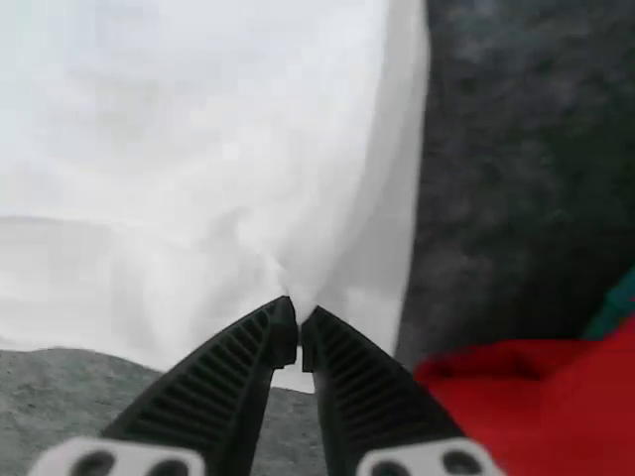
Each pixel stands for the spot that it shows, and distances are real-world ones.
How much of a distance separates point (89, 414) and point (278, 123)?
0.483 ft

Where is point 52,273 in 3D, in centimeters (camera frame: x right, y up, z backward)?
(-8.7, -1.1, -14.2)

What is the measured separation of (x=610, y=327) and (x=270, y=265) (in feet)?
0.339

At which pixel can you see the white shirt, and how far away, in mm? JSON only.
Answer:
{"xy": [199, 150], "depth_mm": 122}

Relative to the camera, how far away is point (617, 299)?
134 millimetres

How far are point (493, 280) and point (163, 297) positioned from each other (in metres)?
0.105

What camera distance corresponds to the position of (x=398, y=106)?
0.373ft

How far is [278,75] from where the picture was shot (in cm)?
11.1

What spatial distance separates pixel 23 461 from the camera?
0.201 metres

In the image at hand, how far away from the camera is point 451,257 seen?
13.9 centimetres

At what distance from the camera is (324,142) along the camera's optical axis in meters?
0.117

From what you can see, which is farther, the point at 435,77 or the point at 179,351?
the point at 179,351

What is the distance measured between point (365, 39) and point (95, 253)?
0.332 feet

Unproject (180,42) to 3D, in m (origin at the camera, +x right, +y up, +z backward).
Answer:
(-0.037, 0.049, -0.113)

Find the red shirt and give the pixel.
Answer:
(517, 396)

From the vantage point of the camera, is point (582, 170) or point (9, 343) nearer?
point (582, 170)

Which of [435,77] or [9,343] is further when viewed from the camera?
[9,343]

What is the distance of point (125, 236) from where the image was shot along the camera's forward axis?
136 mm

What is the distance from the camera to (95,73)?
11.8 cm
